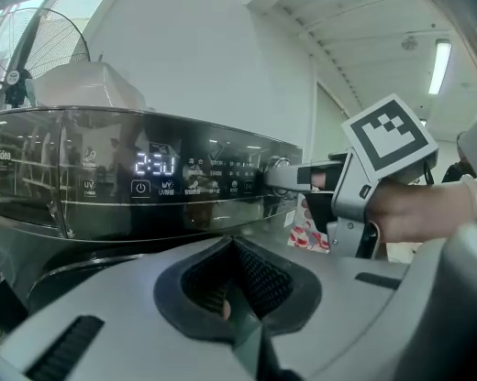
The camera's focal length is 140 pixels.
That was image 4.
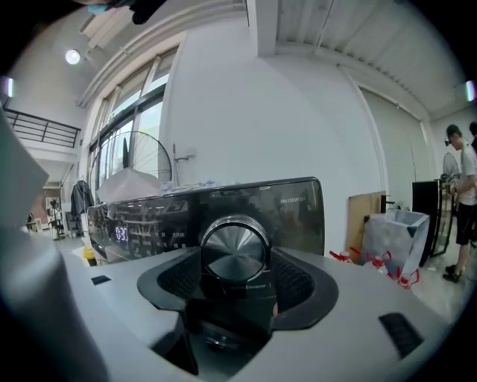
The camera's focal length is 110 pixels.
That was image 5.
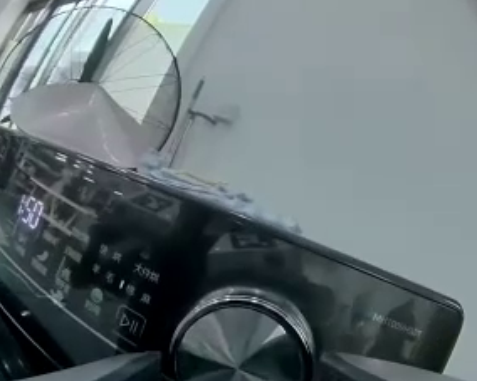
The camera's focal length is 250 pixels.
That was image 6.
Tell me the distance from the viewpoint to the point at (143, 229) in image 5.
about 11.6 cm
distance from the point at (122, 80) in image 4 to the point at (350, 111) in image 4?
about 438.4 cm
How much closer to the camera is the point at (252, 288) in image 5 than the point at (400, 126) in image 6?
72.3 cm
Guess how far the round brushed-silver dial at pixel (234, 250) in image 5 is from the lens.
about 8.7 cm
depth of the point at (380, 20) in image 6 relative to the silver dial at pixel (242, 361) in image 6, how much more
about 83.3 cm
